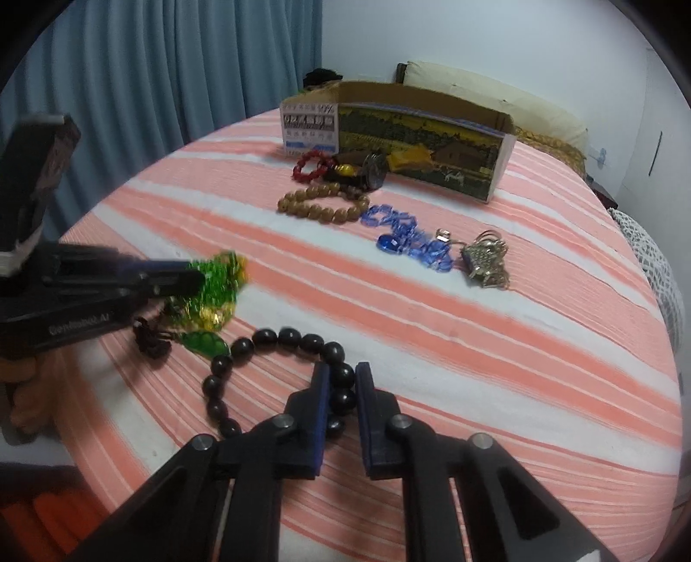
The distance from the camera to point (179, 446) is 10cm.
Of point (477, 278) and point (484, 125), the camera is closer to point (477, 278).
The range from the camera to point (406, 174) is 28cm.
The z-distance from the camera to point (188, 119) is 104cm.
